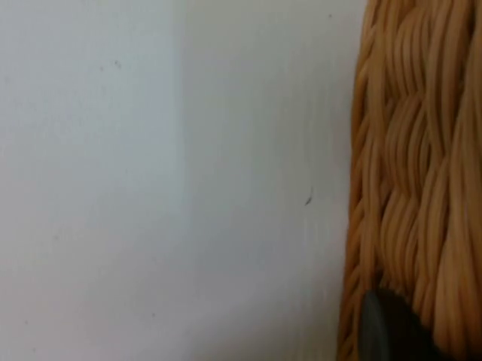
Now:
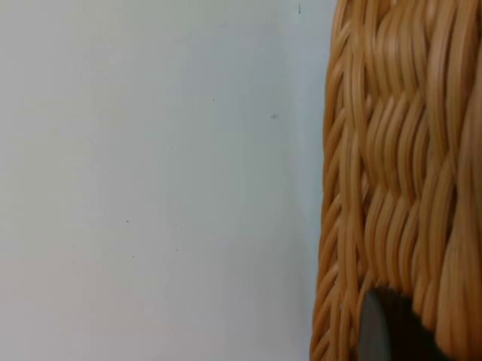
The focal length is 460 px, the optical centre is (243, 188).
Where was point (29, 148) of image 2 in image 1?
out of view
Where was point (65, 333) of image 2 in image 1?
out of view
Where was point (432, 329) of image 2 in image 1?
on the gripper
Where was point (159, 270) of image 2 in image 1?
out of view
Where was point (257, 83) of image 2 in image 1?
out of view
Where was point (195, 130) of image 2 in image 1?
out of view
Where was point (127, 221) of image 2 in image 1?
out of view
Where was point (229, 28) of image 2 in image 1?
out of view
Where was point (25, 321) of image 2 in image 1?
out of view
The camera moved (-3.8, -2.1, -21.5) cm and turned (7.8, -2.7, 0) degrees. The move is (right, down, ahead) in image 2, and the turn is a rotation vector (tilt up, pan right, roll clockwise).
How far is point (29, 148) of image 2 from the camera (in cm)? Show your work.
Same point in image 1: out of view, so can't triangulate
Estimated depth ≈ 23.8 cm
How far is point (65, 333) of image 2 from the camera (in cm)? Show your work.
Same point in image 1: out of view, so can't triangulate
Estimated depth ≈ 25.5 cm
